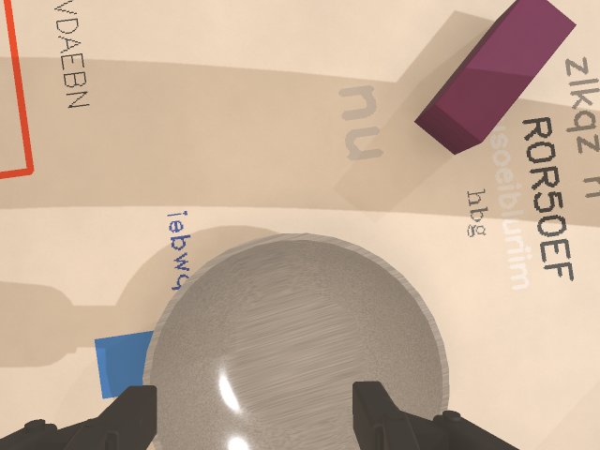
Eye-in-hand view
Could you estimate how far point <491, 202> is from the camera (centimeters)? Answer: It's 21.8 cm away.
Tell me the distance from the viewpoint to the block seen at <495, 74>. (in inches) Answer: Looks like 7.3 in.
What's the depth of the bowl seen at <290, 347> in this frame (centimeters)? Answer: About 21.0 cm from the camera.
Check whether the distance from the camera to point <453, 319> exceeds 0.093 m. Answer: yes
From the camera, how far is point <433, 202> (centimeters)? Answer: Around 21.7 cm.
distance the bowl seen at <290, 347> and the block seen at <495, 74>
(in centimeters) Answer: Somewhere around 16.6 cm.
